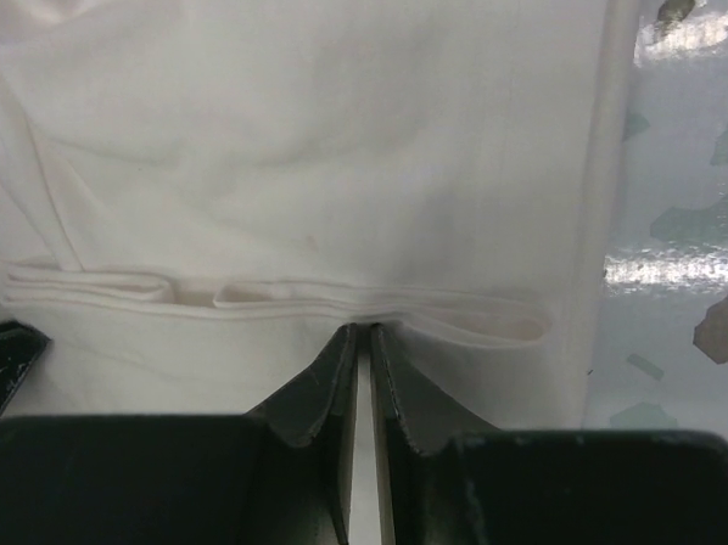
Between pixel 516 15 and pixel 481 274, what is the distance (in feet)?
0.211

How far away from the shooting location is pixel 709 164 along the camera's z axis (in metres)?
0.112

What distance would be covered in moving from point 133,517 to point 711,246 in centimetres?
13.6

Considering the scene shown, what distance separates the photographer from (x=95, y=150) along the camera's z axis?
155 mm

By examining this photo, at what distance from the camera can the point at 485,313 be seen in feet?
0.450

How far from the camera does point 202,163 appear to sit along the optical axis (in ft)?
0.478

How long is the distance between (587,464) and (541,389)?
4.74 inches

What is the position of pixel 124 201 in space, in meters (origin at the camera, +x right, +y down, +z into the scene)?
(-0.081, -0.024, 0.162)

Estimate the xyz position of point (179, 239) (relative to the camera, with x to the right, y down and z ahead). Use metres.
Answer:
(-0.062, -0.011, 0.162)

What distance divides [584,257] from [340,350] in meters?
0.069

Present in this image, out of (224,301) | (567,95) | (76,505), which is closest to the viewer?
(76,505)

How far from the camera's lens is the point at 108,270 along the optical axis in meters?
0.177

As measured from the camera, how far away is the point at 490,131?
0.120 meters

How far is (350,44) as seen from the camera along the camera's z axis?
122 millimetres

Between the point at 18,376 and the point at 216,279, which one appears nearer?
the point at 216,279

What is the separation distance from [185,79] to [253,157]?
3.1cm

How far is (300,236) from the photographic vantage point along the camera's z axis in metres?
0.144

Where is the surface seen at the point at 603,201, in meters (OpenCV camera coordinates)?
(0.060, -0.018, 0.120)

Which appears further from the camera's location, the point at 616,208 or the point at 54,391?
the point at 54,391

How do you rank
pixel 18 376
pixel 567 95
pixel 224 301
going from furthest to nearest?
pixel 18 376, pixel 224 301, pixel 567 95

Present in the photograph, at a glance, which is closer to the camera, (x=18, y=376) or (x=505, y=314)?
(x=505, y=314)

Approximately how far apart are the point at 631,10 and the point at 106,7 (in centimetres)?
14.2

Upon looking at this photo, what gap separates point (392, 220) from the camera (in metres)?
0.133
